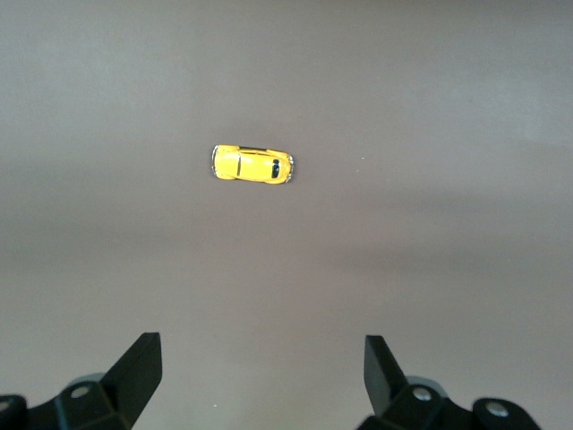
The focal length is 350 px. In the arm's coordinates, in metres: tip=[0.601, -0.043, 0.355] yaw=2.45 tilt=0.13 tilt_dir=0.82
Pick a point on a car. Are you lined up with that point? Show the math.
Car: at (269, 166)
Going straight down, the gripper lands at: (280, 198)
Error right in the picture ≈ -0.013 m
Error up in the picture ≈ 0.052 m
Picture right, in the arm's axes = (cos(yaw), sin(yaw)) = (cos(2.45), sin(2.45)) = (-0.770, 0.638)
Picture up, in the arm's axes = (-sin(yaw), cos(yaw)) = (-0.638, -0.770)
Move = error right * picture right + error up * picture up = -0.013 * (-0.770, 0.638) + 0.052 * (-0.638, -0.770) = (-0.023, -0.048) m
Target = tip + move = (0.601, -0.043) + (-0.023, -0.048) = (0.578, -0.091) m
Distance to move = sqrt((-0.023)^2 + (-0.048)^2) = 0.053 m
Lined up (within 0.02 m)? 0.053 >= 0.02, so no
